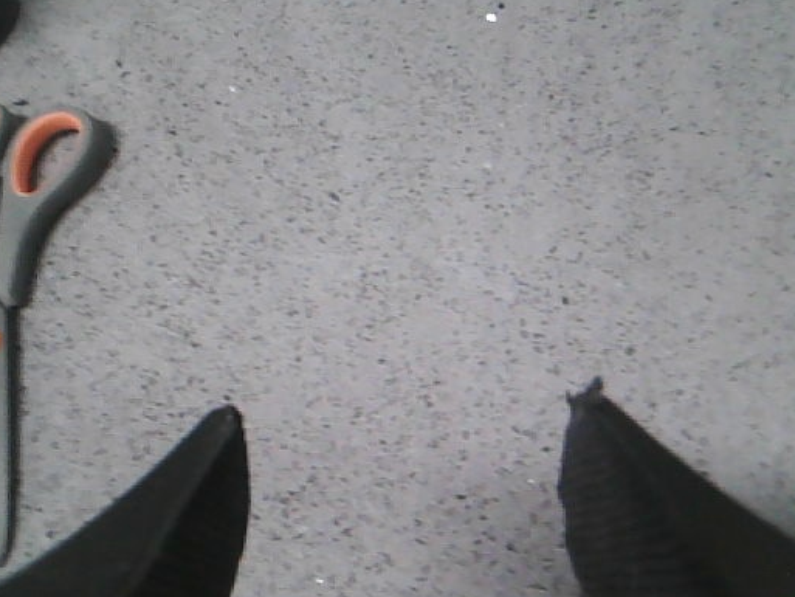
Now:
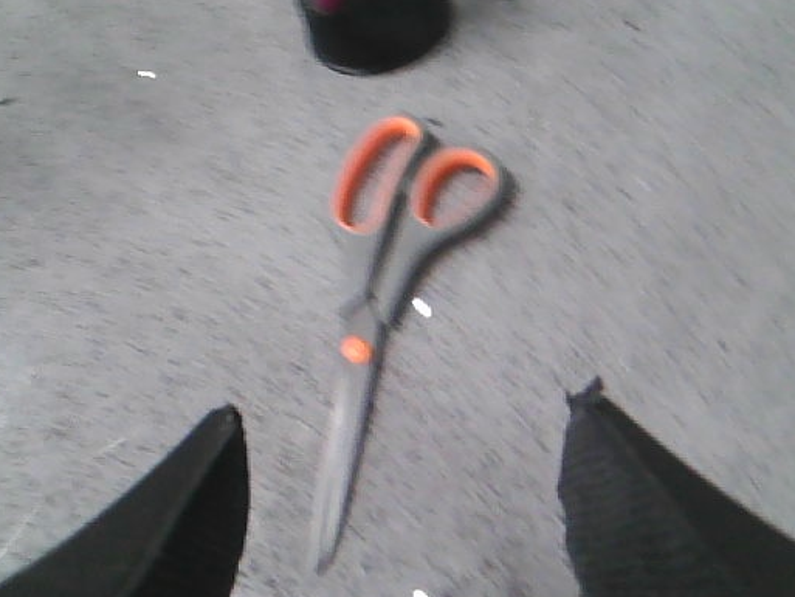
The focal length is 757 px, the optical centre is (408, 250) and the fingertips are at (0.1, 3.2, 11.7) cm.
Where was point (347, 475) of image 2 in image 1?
[8, 462]
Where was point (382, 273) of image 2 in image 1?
out of view
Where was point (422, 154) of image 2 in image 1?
[8, 133]
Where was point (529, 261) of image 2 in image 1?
[145, 193]
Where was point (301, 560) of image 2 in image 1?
out of view
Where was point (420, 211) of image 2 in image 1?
[19, 186]
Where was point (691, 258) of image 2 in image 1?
[289, 135]
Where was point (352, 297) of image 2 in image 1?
out of view
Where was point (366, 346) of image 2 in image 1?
out of view
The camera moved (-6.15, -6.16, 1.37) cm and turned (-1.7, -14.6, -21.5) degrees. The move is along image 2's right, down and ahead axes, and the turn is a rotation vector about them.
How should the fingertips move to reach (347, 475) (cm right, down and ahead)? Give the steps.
Match in image 1: (8, 462)
Lens distortion: small
Corrected for the turn = (8, 462) rotated by (1.7, 14.6, 21.5) degrees = (188, 308)
Disparity in y = 308 - 475 = -167 px
Pixels from centre = 308 - 250 = 58 px
Depth = (focal length * move down - pixels from centre * move ahead) / disparity = (757 * (-6.16) - 58 * 1.37) / (-167) = (-4663.12 - 79.46) / (-167) = -4742.58 / (-167) = 28.4 cm
Right of the camera = (x - centre x) * depth / focal length = (347 - 408) * 28.4 / 757 = -2.3 cm
Down from the camera = (y - centre y) * depth / focal length = (475 - 250) * 28.4 / 757 = 8.4 cm
Offset = (right, down, depth) - fingertips = (-2.3, 8.4, 28.4) - (0.1, 3.2, 11.7) = (-2.4, 5.2, 16.7) cm
If I closed now, would that point be between the fingertips? no
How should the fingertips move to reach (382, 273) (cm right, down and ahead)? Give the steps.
Match in image 1: out of view, so can't triangulate
Depth by eye ≈ 32.3 cm
Right of the camera = (x - centre x) * depth / focal length = (382 - 408) * 32.3 / 757 = -1.1 cm
Down from the camera = (y - centre y) * depth / focal length = (273 - 250) * 32.3 / 757 = 1.0 cm
Offset = (right, down, depth) - fingertips = (-1.1, 1.0, 32.3) - (0.1, 3.2, 11.7) = (-1.2, -2.2, 20.6) cm
If I closed now, would that point be between the fingertips? no
